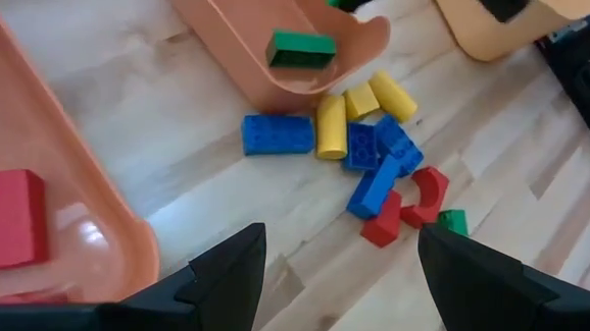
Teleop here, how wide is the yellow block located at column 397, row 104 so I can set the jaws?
1.1 inches
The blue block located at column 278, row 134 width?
1.4 inches
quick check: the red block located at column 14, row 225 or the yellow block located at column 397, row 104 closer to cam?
the red block
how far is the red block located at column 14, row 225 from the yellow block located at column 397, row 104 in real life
13.5 inches
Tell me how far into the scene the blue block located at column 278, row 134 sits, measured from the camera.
12.0 inches
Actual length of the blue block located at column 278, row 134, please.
2.7 inches
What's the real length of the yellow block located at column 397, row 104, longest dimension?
2.4 inches
